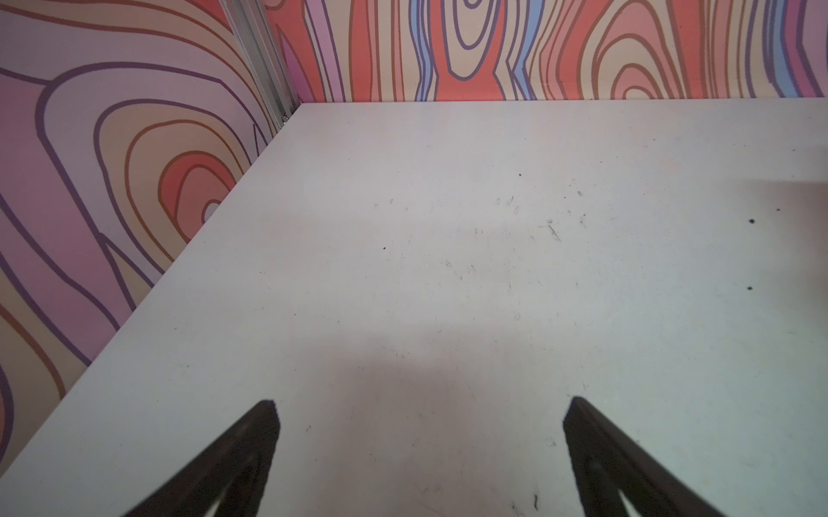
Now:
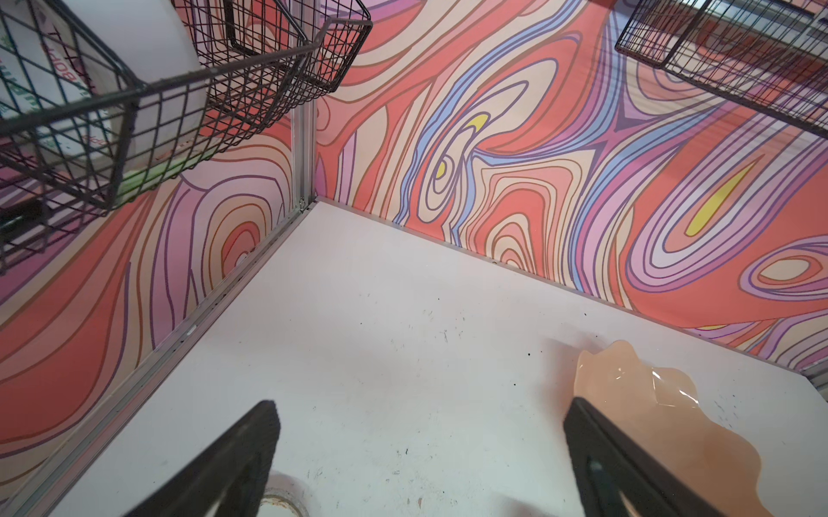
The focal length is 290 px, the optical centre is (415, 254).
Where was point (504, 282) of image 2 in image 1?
[636, 120]
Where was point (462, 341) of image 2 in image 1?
[591, 231]
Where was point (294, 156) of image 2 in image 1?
[242, 43]
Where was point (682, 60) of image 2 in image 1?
out of view
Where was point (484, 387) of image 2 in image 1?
[677, 309]
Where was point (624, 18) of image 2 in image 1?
out of view
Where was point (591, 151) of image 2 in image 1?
out of view
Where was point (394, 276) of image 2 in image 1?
[431, 164]
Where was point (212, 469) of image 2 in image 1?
on the gripper
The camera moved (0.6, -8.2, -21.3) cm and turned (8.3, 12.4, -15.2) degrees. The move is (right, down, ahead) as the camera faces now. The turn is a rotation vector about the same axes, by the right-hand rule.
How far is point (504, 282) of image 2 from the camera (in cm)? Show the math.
Match in image 1: (636, 120)
Lens distortion: small, but non-square pixels can throw off triangulation
Depth by eye ≈ 58.4 cm
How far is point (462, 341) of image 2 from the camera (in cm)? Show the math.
Match in image 1: (591, 231)
Lens distortion: small
Without the rotation = (591, 231) rotated by (-8.3, -12.4, 15.2) degrees = (510, 308)
Parallax in x = 510 - 462 = 48 px
Pixels from centre = 510 - 415 = 95 px
Depth = (focal length · move right - pixels from centre · move ahead) / parallax = (290 · 0.6 - 95 · (-21.3)) / 48 = (174 - (-2023.5)) / 48 = 2197.5 / 48 = 45.8 cm
